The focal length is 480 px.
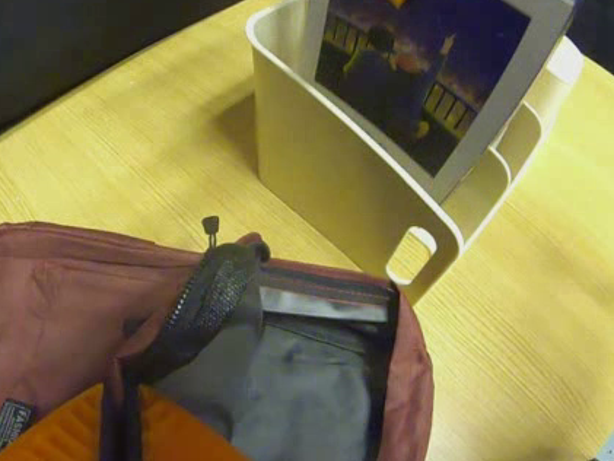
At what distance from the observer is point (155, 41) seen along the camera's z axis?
0.58 m

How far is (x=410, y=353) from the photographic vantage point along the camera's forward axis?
1.170ft

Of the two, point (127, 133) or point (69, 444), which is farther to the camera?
point (127, 133)

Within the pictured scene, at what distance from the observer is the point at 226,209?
0.49 metres

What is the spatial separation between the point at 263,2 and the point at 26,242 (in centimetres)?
58.6

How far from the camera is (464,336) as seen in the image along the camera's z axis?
1.460 feet

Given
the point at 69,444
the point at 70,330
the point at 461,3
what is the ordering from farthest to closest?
1. the point at 70,330
2. the point at 461,3
3. the point at 69,444

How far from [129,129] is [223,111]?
124 millimetres

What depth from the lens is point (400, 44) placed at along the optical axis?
0.982 ft

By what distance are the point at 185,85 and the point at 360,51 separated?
0.34 m

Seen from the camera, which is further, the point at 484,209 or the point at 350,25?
the point at 484,209

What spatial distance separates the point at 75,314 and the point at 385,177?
0.865 feet

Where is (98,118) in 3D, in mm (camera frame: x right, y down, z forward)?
(-260, -166, 540)

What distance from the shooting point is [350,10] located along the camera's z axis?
305 mm

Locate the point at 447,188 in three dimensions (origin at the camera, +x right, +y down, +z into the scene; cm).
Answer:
(11.6, -3.5, 36.6)

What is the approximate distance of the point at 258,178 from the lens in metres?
0.52

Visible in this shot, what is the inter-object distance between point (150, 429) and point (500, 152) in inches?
18.40

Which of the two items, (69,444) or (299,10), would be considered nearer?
(69,444)

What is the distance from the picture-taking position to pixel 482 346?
44.1 centimetres

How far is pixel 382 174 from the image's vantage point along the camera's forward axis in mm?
348

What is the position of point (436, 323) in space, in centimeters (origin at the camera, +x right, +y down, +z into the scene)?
(13.6, 10.0, 45.0)

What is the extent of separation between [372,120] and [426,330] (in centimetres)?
22.6

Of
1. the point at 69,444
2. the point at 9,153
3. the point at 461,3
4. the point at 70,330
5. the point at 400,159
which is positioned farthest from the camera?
the point at 9,153
